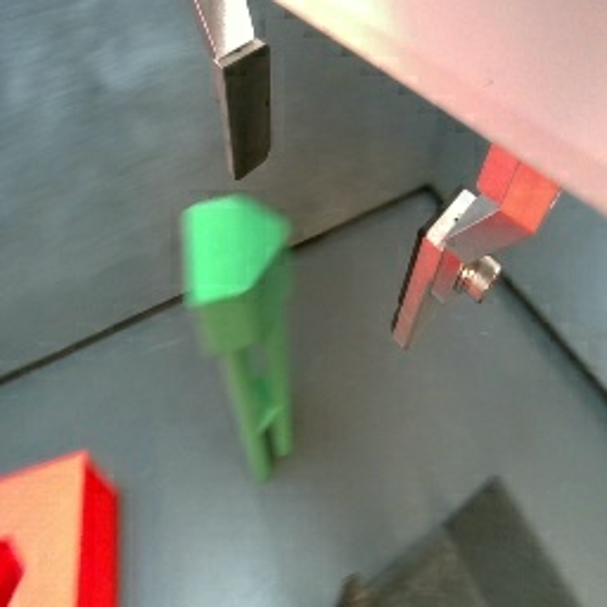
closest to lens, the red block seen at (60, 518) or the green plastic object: green plastic object
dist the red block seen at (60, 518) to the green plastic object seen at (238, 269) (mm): 147
